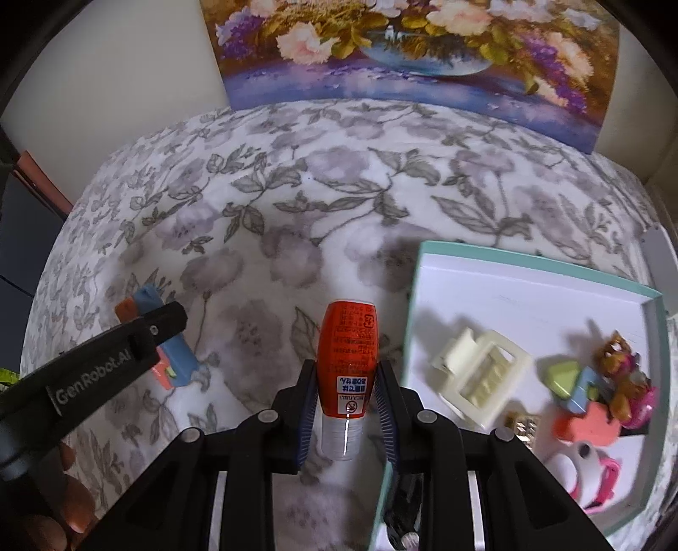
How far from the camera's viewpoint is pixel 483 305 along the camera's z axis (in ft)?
0.540

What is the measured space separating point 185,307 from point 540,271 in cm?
29.0

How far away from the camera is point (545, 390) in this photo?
0.444 ft

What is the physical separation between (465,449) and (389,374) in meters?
0.048

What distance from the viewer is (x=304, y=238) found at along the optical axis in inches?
8.04

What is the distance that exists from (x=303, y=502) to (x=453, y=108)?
0.449m

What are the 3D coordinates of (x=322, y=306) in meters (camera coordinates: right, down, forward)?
(-0.015, 0.006, 0.182)

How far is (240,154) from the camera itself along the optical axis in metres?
0.267

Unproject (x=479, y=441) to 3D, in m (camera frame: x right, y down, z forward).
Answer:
(0.044, 0.047, 0.067)

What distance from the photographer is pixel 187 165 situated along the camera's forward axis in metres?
0.282

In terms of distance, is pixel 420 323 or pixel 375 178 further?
pixel 375 178

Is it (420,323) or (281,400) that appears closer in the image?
(281,400)

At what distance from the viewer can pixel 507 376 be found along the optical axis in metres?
0.119

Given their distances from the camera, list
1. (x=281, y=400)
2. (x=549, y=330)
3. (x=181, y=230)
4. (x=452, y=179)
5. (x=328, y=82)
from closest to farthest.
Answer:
(x=281, y=400) < (x=549, y=330) < (x=452, y=179) < (x=181, y=230) < (x=328, y=82)

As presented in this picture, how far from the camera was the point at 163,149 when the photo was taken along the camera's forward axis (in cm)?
32.6

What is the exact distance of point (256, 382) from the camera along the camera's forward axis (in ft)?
0.550

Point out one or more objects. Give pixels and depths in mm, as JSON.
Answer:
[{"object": "cream clip", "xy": [479, 373], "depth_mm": 128}, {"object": "red bottle", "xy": [348, 360], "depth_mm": 107}]

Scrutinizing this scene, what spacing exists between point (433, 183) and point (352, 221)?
8.6 cm
